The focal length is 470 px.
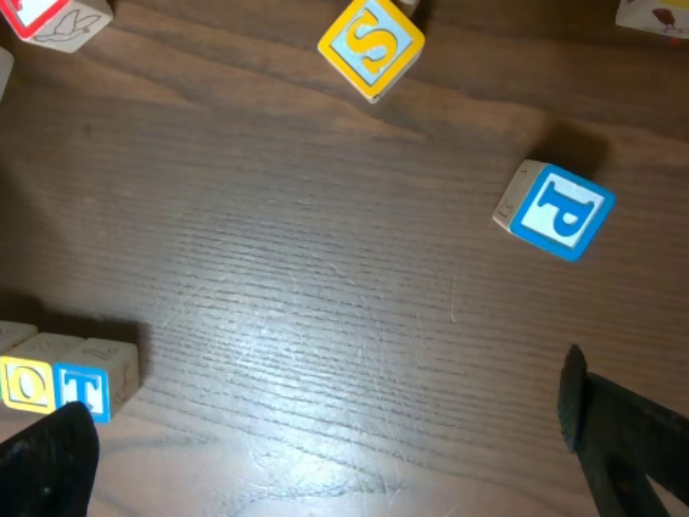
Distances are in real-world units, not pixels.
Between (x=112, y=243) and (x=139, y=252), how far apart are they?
0.050 feet

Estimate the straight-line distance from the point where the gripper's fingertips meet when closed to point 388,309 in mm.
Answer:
137

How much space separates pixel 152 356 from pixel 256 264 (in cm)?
8.1

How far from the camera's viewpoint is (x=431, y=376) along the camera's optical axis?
236 millimetres

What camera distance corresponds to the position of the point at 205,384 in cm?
24.9

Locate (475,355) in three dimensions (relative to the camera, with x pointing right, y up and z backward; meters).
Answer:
(0.063, -0.047, -0.231)

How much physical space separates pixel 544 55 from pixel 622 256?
0.308ft

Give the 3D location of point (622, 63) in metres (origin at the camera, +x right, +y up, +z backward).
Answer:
(0.112, 0.079, -0.194)

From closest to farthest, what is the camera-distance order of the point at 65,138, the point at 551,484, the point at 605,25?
the point at 605,25 < the point at 65,138 < the point at 551,484

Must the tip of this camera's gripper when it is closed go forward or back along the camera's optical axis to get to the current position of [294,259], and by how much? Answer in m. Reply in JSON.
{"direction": "forward", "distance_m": 0.132}

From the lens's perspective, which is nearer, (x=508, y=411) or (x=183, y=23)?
(x=183, y=23)

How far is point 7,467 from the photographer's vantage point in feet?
0.223

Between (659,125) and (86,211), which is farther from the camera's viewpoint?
(86,211)

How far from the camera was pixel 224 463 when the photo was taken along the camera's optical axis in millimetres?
261

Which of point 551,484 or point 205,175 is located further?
point 551,484

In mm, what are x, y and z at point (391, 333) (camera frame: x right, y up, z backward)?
(23, -37, -232)

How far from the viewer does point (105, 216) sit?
0.229m

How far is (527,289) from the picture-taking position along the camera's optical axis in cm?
22.1

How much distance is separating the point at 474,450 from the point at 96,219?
0.228 meters

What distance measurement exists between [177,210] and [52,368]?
0.100m

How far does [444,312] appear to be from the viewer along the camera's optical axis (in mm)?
227

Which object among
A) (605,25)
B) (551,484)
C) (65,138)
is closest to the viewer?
(605,25)

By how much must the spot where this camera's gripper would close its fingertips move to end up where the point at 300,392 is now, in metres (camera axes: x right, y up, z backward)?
(-0.017, -0.036, -0.150)

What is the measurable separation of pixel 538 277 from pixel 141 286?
0.196 metres

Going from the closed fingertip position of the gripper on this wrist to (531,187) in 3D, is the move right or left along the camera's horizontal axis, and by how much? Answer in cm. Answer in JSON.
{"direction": "right", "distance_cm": 7.7}

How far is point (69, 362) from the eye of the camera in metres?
0.223

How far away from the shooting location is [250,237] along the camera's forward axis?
226 millimetres
